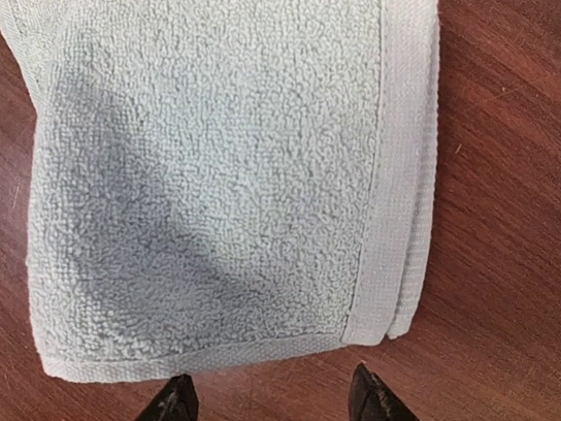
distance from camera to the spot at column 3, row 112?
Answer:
Maybe 13.1 cm.
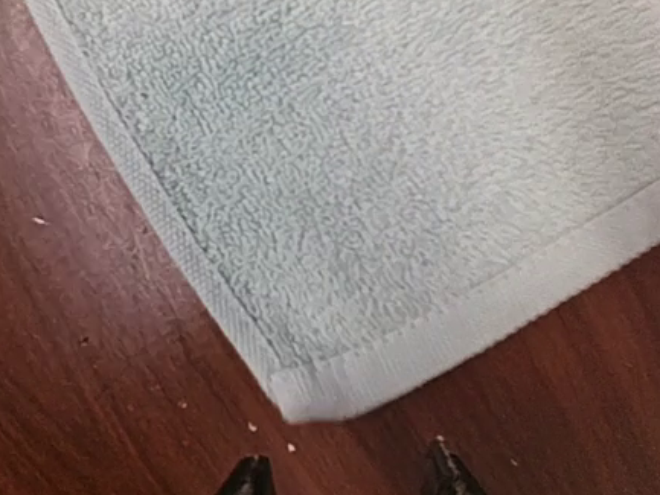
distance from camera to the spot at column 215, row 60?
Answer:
Maybe 10.5 cm.
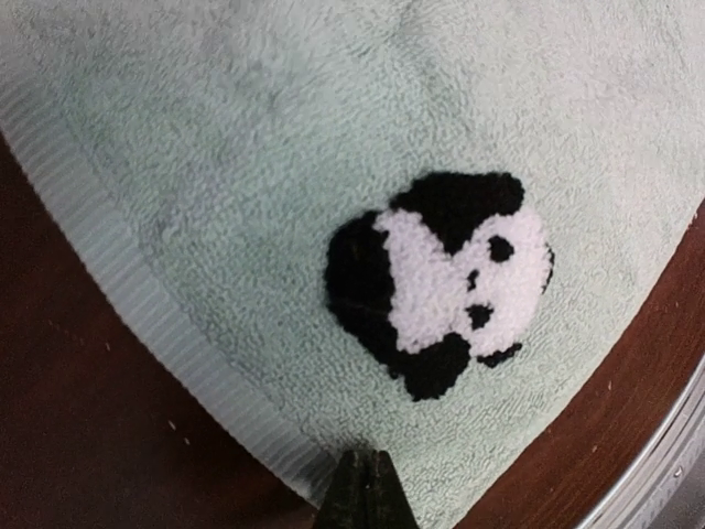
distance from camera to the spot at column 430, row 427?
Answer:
Maybe 10.1 cm.
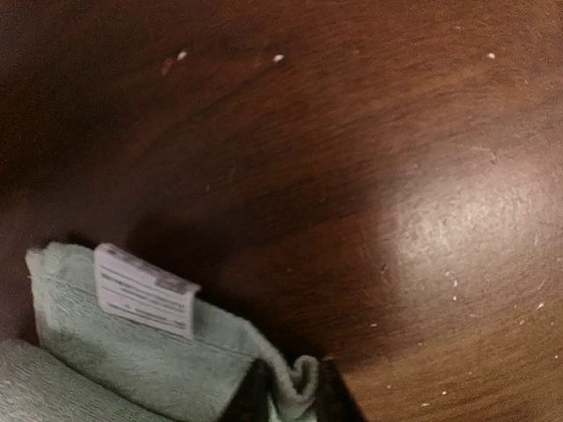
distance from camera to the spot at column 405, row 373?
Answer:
Maybe 9.5 cm.
